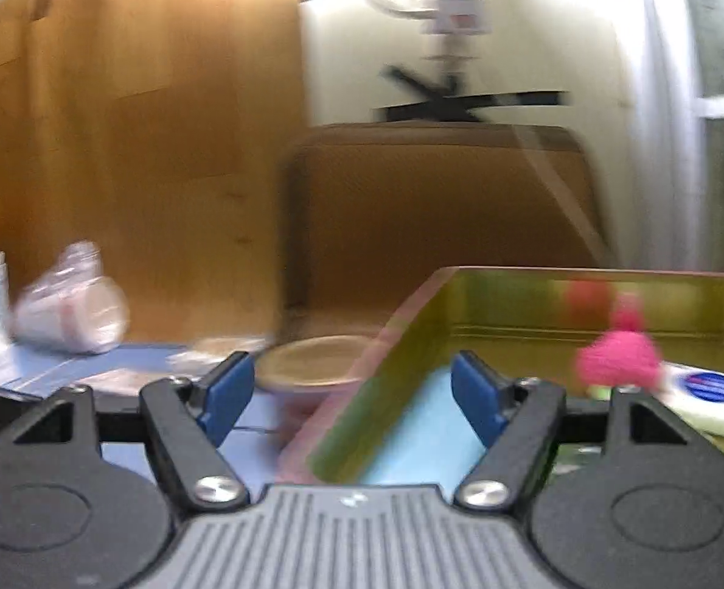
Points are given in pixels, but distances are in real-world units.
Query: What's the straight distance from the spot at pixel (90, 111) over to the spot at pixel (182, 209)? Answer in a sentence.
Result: The spot at pixel (182, 209) lies at a distance from the spot at pixel (90, 111) of about 0.193 m.
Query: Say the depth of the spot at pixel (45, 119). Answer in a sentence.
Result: The camera is separated from the spot at pixel (45, 119) by 0.485 m.
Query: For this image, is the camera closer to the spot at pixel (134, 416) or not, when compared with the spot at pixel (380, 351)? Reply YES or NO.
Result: YES.
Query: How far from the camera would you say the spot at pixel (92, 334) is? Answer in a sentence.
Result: The spot at pixel (92, 334) appears at a camera distance of 0.453 m.
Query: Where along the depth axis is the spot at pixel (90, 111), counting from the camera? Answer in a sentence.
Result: From the viewpoint of this photo, the spot at pixel (90, 111) is 0.483 m away.
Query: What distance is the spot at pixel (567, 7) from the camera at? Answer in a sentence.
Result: In this image, the depth of the spot at pixel (567, 7) is roughly 0.437 m.
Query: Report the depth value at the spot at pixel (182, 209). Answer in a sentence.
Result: The camera's distance to the spot at pixel (182, 209) comes out to 0.518 m.
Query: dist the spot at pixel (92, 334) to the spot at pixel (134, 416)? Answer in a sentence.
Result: The spot at pixel (92, 334) and the spot at pixel (134, 416) are 0.455 m apart.
